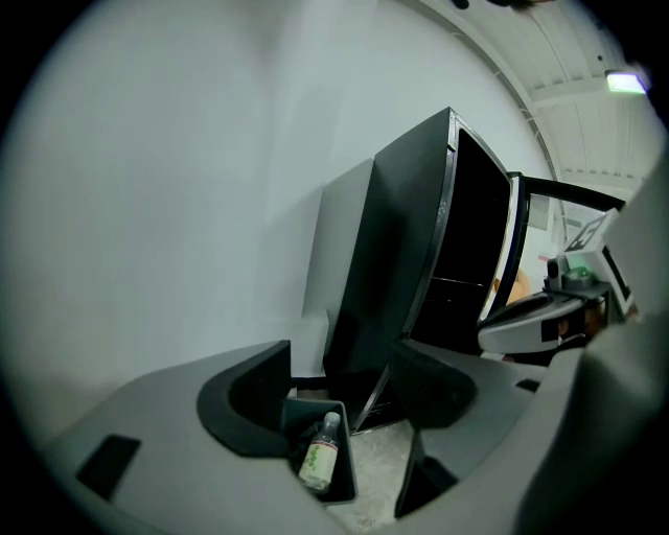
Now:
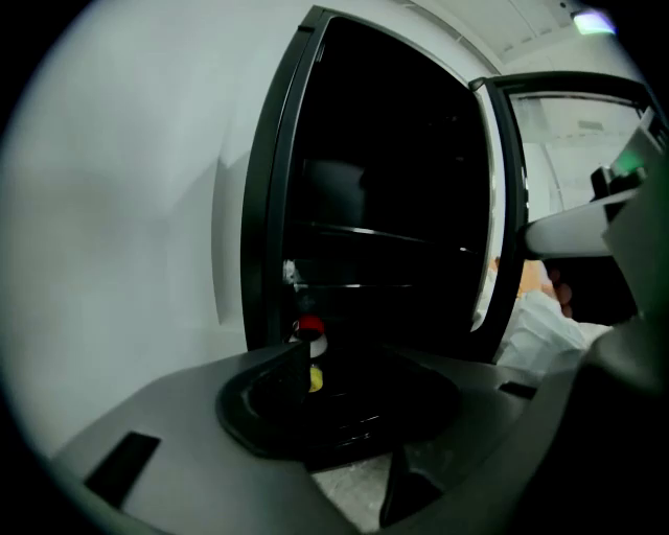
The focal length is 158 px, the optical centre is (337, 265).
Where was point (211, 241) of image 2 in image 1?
[311, 253]
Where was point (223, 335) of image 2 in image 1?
[303, 326]
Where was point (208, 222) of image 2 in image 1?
[311, 237]
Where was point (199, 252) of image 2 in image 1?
[299, 260]
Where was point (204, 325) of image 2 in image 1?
[289, 318]
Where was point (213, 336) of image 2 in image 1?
[294, 327]
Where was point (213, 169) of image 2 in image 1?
[319, 194]
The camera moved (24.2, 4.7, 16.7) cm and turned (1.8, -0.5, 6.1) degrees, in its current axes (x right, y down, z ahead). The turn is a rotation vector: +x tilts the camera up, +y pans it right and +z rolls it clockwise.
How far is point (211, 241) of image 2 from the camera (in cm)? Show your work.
In image 1: (311, 253)
Lens distortion: too large to triangulate
Estimated depth ≈ 34.5 cm
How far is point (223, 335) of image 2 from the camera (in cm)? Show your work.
In image 1: (303, 326)
Lens distortion: too large to triangulate
Estimated depth ≈ 38.4 cm
